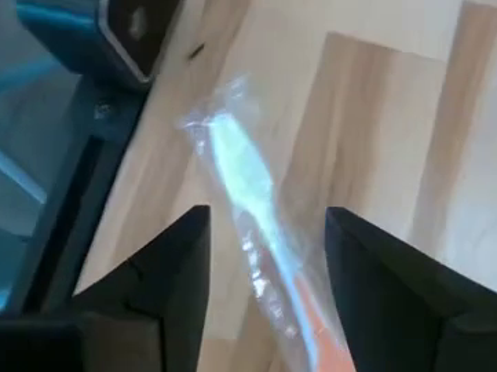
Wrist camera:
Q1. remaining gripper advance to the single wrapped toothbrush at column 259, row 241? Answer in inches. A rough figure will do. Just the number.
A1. 1

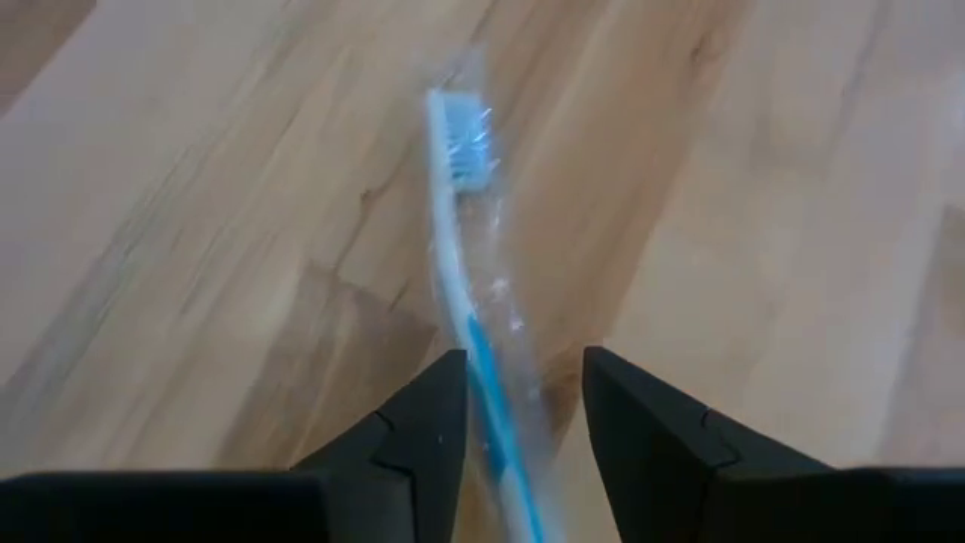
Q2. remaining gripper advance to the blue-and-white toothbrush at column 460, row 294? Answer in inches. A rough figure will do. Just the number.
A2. 1

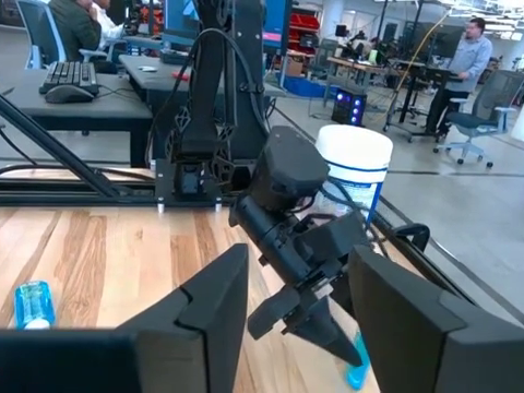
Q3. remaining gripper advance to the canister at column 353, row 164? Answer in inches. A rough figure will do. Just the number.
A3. 14

